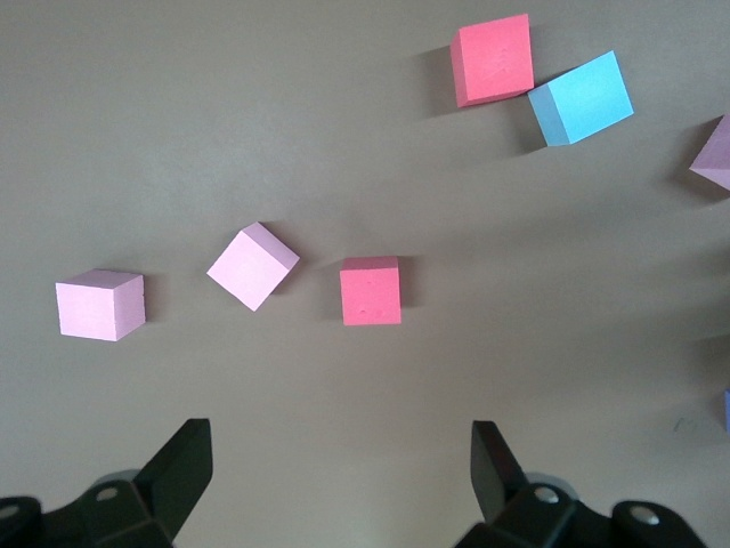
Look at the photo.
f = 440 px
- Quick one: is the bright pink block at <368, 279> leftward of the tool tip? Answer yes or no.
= no
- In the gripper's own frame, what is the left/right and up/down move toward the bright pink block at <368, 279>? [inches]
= right 0.4 / up 1.5
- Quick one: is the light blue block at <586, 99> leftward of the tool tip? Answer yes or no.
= no
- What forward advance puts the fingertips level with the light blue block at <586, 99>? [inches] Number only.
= 9.8
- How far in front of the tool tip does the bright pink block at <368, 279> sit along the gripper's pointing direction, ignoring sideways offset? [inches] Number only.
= 11.4
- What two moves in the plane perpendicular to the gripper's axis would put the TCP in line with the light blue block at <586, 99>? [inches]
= right 8.1 / up 8.0
